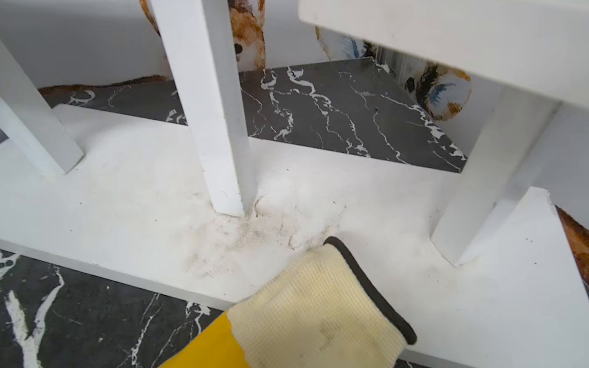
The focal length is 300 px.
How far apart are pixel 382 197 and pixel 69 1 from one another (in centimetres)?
39.2

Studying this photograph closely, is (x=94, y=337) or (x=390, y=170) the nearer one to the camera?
(x=94, y=337)

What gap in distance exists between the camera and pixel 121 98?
376 millimetres

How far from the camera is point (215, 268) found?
192 mm

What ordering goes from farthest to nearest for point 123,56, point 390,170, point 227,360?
point 123,56, point 390,170, point 227,360

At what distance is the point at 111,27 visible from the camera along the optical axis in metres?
0.39

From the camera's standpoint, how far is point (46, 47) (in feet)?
1.28

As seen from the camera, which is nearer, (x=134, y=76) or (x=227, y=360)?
(x=227, y=360)

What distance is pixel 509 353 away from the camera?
0.15m

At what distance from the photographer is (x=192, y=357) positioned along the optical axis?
0.15 metres

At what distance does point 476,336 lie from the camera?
6.02 inches

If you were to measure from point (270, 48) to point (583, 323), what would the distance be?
16.68 inches

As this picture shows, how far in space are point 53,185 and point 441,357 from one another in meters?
0.30

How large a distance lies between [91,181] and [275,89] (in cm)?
21.7

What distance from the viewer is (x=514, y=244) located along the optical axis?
19.3cm

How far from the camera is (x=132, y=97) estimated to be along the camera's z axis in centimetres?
37.6

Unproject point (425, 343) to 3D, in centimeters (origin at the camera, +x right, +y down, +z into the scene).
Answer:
(7.2, 8.2, 15.2)

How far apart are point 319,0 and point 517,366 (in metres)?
0.18

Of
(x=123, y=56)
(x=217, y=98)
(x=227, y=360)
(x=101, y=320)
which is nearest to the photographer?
(x=227, y=360)

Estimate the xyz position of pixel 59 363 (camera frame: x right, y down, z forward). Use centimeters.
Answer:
(-13.2, 9.6, 16.9)

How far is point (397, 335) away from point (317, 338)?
3.9 cm

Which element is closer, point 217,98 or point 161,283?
point 217,98

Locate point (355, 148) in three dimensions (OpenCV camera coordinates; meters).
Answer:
(0.061, -0.031, 0.297)
